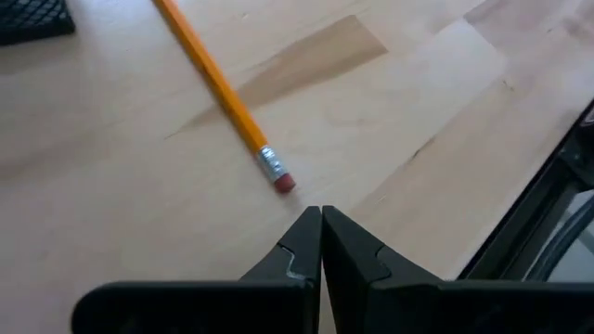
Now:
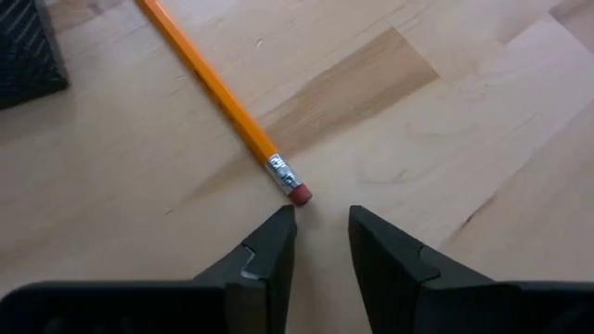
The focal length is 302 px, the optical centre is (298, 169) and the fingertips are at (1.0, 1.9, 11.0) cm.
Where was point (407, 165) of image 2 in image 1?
[364, 113]
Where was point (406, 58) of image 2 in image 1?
[363, 37]
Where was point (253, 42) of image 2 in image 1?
[238, 15]
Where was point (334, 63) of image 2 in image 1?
[305, 36]
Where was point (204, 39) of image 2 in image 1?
[195, 10]
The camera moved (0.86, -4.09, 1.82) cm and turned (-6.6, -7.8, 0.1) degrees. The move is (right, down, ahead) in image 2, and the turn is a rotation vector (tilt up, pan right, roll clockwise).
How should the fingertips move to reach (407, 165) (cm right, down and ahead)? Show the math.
Same point in image 1: (364, 113)
Lens distortion: small
Corrected for the turn = (364, 113) rotated by (6.6, 7.8, -0.1) degrees = (411, 73)
Shift in y = 73 - 165 = -92 px
Pixels from centre = 73 - 169 = -96 px
Depth = (focal length * move down - pixels from centre * move ahead) / shift = (302 * (-4.09) - (-96) * 1.82) / (-92) = (-1235.18 - (-174.72)) / (-92) = -1060.46 / (-92) = 11.5 cm
Right of the camera = (x - centre x) * depth / focal length = (407 - 298) * 11.5 / 302 = 4.2 cm
Down from the camera = (y - centre y) * depth / focal length = (165 - 169) * 11.5 / 302 = -0.2 cm
Offset = (right, down, depth) - fingertips = (4.2, -0.2, 11.5) - (1.0, 1.9, 11.0) = (3.2, -2.1, 0.5) cm
Would closing now pinch that exact spot? maybe
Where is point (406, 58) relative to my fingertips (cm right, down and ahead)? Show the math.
Same point in image 1: (363, 37)
Lens distortion: small
Corrected for the turn = (363, 37) rotated by (6.6, 7.8, -0.1) degrees = (413, -14)
Shift in y = -14 - 58 = -72 px
Pixels from centre = -14 - 169 = -183 px
Depth = (focal length * move down - pixels from centre * move ahead) / shift = (302 * (-4.09) - (-183) * 1.82) / (-72) = (-1235.18 - (-333.06)) / (-72) = -902.12 / (-72) = 12.5 cm
Right of the camera = (x - centre x) * depth / focal length = (406 - 298) * 12.5 / 302 = 4.5 cm
Down from the camera = (y - centre y) * depth / focal length = (58 - 169) * 12.5 / 302 = -4.6 cm
Offset = (right, down, depth) - fingertips = (4.5, -4.6, 12.5) - (1.0, 1.9, 11.0) = (3.5, -6.5, 1.5) cm
Would closing now pinch that exact spot? no
